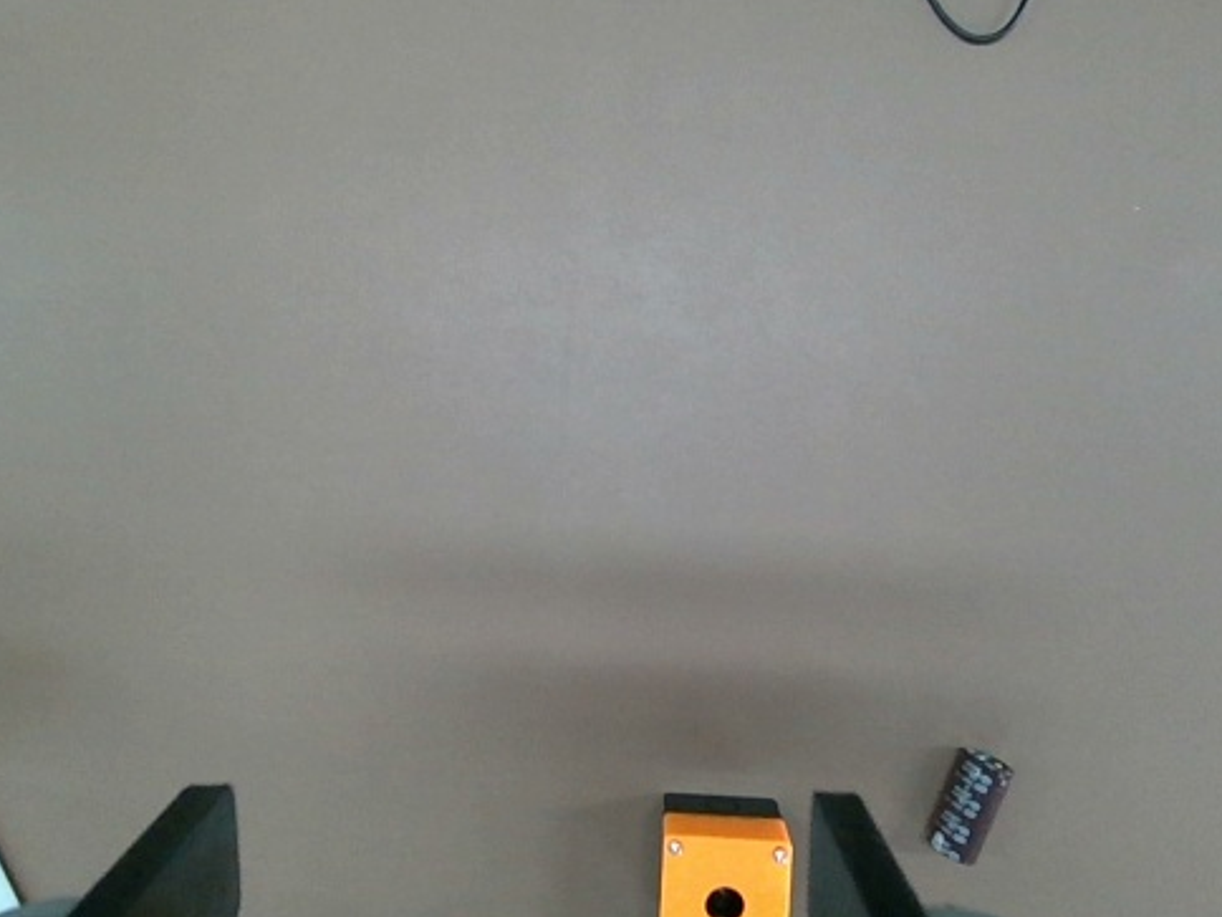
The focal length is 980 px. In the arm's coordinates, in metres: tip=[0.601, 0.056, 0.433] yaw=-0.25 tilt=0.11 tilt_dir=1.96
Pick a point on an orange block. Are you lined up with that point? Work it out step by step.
Orange block: at (728, 862)
Where the gripper would land: (622, 540)
Error right in the image ≈ 0.058 m
Error up in the image ≈ -0.175 m
Image right, in the arm's axes = (cos(yaw), sin(yaw)) = (cos(-0.25), sin(-0.25)) = (0.969, -0.247)
Image up, in the arm's axes = (-sin(yaw), cos(yaw)) = (0.247, 0.969)
Move = error right × image right + error up × image up = 0.058 × (0.969, -0.247) + (-0.175) × (0.247, 0.969) = (0.013, -0.184) m
Goal = tip + move = (0.601, 0.056) + (0.013, -0.184) = (0.614, -0.128) m
Length of the move = √(0.013² + (-0.184)²) = 0.184 m
Lined up (within 0.02 m)? 0.184 ≥ 0.02, so no
